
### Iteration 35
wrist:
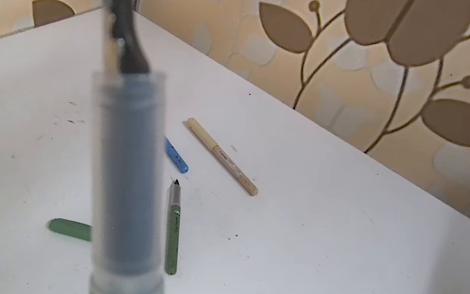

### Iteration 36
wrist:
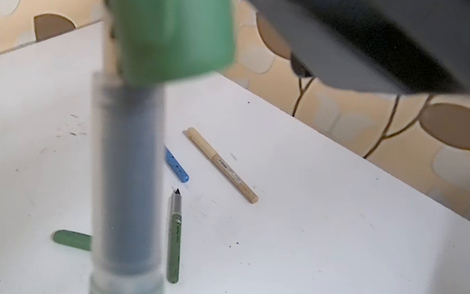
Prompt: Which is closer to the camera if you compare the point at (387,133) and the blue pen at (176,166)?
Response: The blue pen at (176,166)

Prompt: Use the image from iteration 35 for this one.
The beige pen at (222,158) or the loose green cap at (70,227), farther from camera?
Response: The beige pen

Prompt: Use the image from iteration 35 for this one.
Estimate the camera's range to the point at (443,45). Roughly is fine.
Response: 64 cm

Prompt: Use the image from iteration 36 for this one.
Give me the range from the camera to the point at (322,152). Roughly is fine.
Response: 65 cm

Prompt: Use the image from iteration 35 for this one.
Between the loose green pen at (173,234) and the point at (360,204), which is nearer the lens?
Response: The loose green pen at (173,234)

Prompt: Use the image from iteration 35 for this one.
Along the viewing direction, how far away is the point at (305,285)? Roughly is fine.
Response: 44 cm

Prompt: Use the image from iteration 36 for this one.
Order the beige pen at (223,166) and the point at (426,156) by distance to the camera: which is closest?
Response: The beige pen at (223,166)

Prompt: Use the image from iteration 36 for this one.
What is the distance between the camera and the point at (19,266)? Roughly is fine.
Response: 33 cm

